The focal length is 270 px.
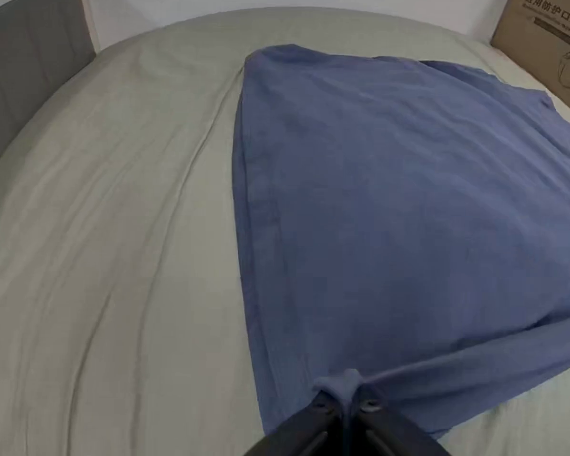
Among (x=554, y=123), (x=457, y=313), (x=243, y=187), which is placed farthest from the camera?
(x=554, y=123)

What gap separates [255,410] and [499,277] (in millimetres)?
183

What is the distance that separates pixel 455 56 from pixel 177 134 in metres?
0.601

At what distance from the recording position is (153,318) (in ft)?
0.473

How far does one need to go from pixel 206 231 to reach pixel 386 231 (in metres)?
0.120

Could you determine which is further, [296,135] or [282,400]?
[296,135]

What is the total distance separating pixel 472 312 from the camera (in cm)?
13.8

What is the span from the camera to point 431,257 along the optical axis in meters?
0.161

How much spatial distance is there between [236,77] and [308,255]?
281mm

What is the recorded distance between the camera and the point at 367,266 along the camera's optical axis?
0.160 m

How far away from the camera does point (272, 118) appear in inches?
9.61

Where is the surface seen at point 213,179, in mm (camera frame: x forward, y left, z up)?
(208, 56, 38)

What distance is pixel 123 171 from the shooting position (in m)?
0.229

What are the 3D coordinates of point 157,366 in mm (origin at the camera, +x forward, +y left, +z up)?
(127, 74, -71)

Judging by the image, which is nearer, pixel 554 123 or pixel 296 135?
pixel 296 135

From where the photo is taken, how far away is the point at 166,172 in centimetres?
21.9

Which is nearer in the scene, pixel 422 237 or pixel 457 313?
pixel 457 313

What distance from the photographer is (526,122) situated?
274 millimetres

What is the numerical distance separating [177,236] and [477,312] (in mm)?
206

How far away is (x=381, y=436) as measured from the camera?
5.8cm

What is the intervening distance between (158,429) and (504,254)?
257 millimetres

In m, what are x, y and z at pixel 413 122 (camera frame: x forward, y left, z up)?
(0.243, -0.122, 0.112)

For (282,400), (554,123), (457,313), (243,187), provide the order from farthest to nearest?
(554,123) > (243,187) > (457,313) > (282,400)
